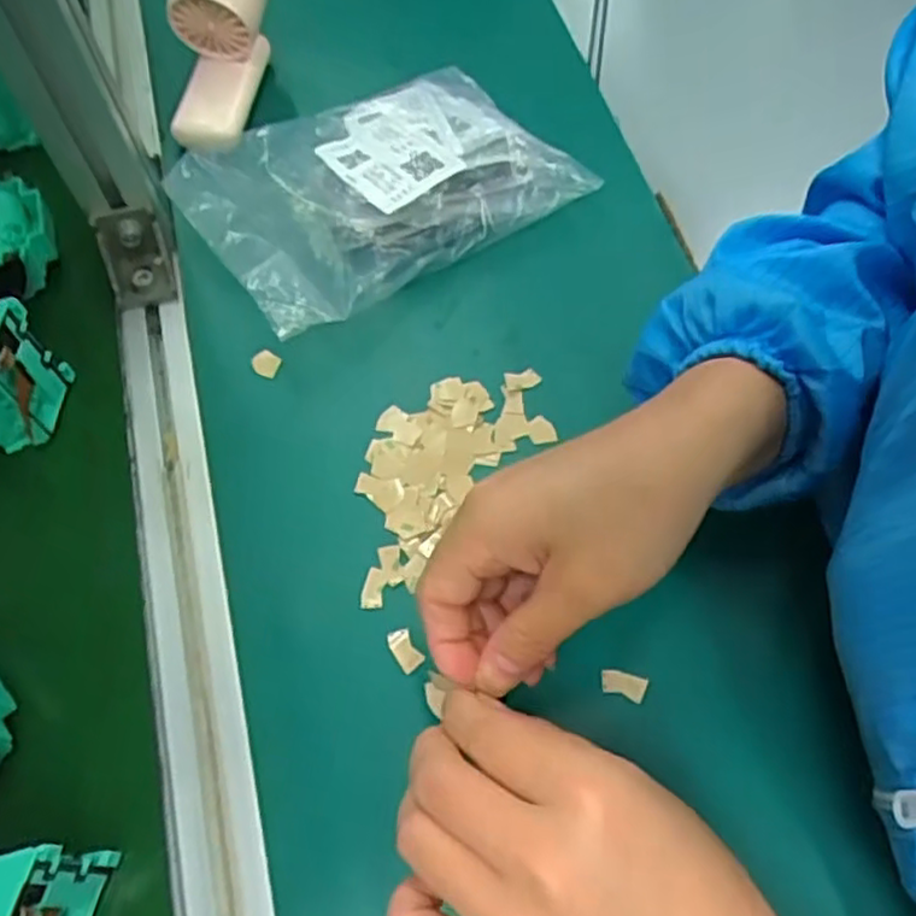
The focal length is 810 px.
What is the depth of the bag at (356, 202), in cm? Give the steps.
Edges: (164, 183), (600, 185)
True size ≈ 25.8 cm
Size in pixels = √((600 - 164)² + (185 - 183)²) = 436 px
Depth = focal length × true size / size in pixels = 810 × 25.8 / 436 = 47.9 cm
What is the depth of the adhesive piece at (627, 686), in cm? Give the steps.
Edges: (600, 678), (646, 692)
True size ≈ 2.2 cm
Size in pixels = √((646 - 600)² + (692 - 678)²) = 48 px
Depth = focal length × true size / size in pixels = 810 × 2.2 / 48 = 37.1 cm
